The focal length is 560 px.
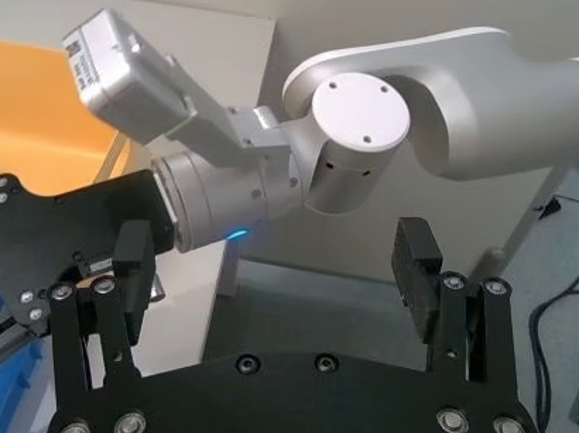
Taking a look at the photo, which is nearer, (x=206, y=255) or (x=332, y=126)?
(x=332, y=126)

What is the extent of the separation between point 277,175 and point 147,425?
7.46 inches

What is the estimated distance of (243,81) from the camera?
29.01 inches

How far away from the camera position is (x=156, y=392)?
0.407 ft

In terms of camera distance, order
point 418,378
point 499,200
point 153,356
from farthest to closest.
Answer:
point 499,200
point 153,356
point 418,378

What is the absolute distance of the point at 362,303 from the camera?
1.54 metres

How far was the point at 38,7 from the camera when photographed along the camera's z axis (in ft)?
2.57

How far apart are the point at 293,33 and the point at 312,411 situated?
0.82 meters

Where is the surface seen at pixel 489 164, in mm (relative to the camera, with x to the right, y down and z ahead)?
(124, -33, 353)

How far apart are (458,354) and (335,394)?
3.7 centimetres

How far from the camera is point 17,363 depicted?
357mm

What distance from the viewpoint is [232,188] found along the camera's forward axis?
0.29 meters

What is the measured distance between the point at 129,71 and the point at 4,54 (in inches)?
14.71

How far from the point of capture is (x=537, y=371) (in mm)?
1487

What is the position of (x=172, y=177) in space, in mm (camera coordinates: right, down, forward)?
(-60, -21, 283)

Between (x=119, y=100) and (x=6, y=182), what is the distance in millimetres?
131

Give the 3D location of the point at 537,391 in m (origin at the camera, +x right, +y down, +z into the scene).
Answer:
(0.614, 0.432, 1.447)

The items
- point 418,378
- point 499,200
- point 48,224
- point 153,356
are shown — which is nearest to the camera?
point 418,378

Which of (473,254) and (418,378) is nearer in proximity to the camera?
(418,378)

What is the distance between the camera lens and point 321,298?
5.022 feet

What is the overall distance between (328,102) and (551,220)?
1816 millimetres

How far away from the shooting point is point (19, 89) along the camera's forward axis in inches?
19.94

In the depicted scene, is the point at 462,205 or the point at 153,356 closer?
the point at 153,356
